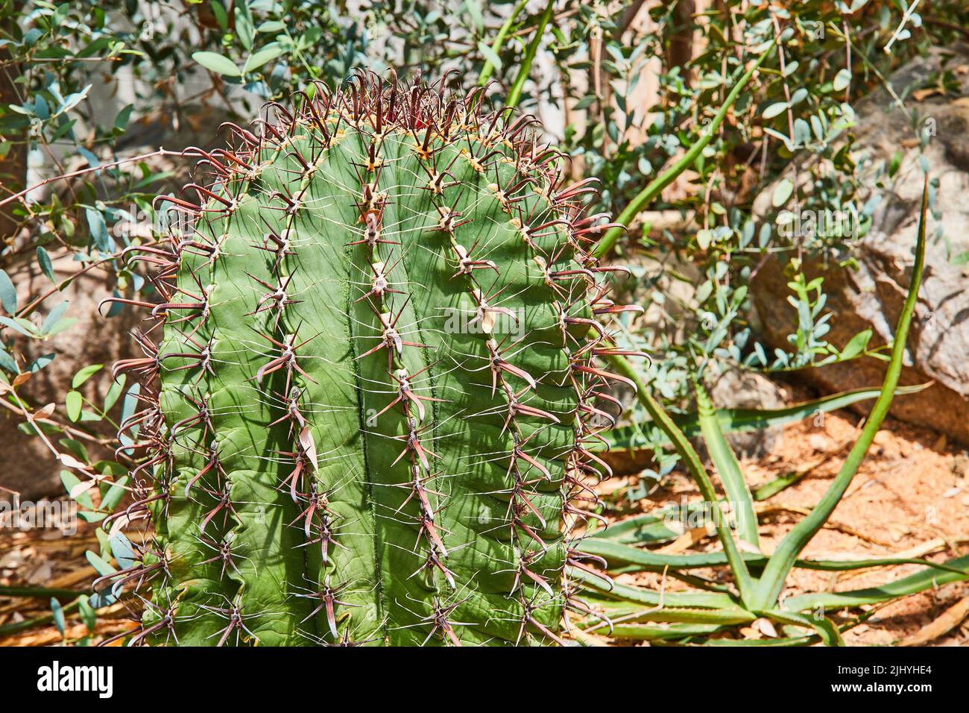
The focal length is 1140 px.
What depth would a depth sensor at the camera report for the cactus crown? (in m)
It's 0.747 meters away.
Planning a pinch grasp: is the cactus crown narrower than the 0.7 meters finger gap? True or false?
True.
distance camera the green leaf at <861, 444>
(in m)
Approximately 0.975 meters.
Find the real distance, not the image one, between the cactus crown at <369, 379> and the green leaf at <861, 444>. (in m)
The distance is about 0.462 meters.
